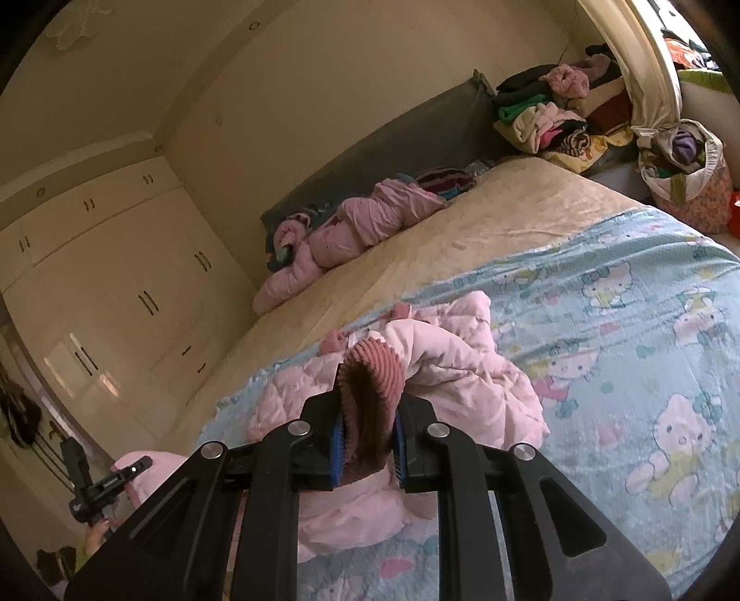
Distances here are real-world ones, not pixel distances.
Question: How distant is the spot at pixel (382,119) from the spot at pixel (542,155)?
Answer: 1.16m.

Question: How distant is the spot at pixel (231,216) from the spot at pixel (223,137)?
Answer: 0.81m.

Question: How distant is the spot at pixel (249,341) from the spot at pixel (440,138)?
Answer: 1.77m.

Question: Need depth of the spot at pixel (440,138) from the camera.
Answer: 1.67m.

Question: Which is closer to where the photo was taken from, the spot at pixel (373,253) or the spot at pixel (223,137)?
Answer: The spot at pixel (373,253).

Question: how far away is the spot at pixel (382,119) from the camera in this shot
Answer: 1.76m.

